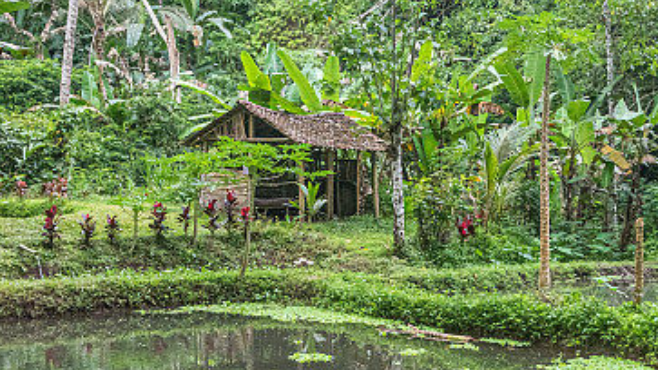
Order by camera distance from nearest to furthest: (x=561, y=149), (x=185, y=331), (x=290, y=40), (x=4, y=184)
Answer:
(x=185, y=331) → (x=561, y=149) → (x=4, y=184) → (x=290, y=40)

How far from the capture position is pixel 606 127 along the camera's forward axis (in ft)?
35.5

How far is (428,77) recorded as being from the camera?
1073cm

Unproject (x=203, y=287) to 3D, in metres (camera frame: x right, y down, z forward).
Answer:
(-1.39, 1.16, 8.66)

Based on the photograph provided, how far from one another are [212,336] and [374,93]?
5.43 meters

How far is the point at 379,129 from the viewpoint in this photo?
10.6 meters

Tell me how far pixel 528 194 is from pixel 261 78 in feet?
15.2

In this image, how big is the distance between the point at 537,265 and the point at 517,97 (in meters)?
2.96

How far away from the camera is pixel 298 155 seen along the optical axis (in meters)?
9.48

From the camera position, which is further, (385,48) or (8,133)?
(8,133)

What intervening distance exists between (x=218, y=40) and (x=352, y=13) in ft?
34.2

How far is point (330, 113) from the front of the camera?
1197 centimetres

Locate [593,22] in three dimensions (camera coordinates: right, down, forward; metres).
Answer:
(4.43, -2.70, 12.66)

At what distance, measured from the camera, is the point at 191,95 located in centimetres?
1742

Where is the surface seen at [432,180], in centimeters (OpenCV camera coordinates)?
(143, -6, 1046)

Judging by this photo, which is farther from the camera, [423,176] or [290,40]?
[290,40]

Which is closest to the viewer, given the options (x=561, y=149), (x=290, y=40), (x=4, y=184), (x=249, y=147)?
(x=249, y=147)

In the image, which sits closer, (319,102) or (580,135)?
(580,135)

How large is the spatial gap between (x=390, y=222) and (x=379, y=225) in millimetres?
289

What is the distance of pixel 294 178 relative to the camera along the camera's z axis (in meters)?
13.0

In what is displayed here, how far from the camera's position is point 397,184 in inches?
392

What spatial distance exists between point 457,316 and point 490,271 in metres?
2.16

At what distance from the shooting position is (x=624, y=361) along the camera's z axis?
5632mm
